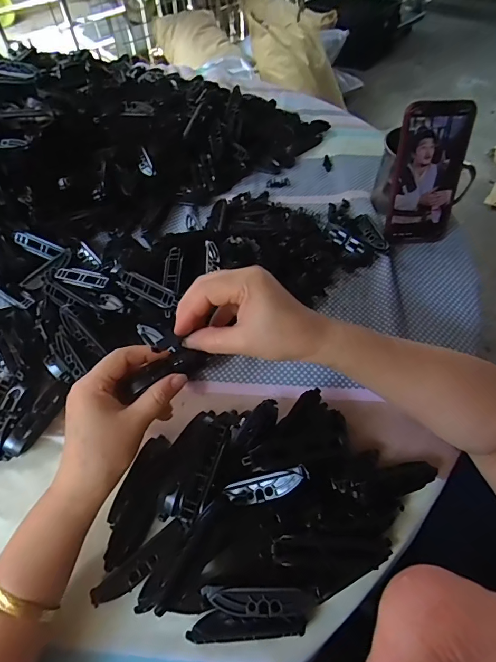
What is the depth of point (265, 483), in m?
0.293
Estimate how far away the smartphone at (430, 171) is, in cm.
46.5
